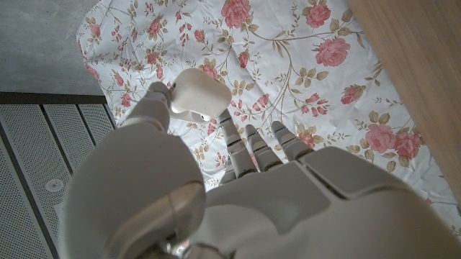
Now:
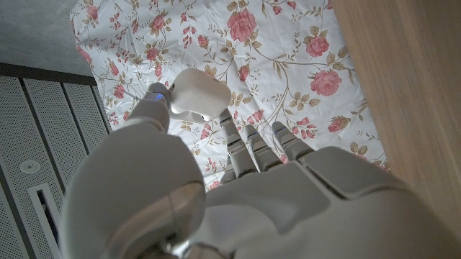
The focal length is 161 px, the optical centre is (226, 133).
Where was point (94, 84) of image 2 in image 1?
[106, 102]
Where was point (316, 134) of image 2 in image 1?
[328, 110]
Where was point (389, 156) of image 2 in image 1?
[418, 121]
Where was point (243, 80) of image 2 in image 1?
[243, 67]
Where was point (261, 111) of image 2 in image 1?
[266, 96]
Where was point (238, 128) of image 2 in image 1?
[244, 118]
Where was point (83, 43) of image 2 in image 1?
[89, 60]
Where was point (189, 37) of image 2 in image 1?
[185, 35]
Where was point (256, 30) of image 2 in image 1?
[251, 13]
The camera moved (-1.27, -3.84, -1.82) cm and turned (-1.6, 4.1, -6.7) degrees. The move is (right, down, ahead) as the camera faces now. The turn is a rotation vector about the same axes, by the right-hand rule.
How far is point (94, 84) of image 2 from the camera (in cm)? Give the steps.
Same point in image 1: (106, 102)
Lens distortion: small
With the camera's turn undone = (106, 102) rotated by (1.6, -4.1, 6.7) degrees = (91, 80)
Shift in y = 80 - 84 = -4 px, too small to triangulate
Estimated depth ≈ 140.9 cm
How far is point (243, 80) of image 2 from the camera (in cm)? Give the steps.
Same point in image 1: (243, 67)
Lens distortion: small, but non-square pixels can throw off triangulation
Estimated depth ≈ 48.4 cm
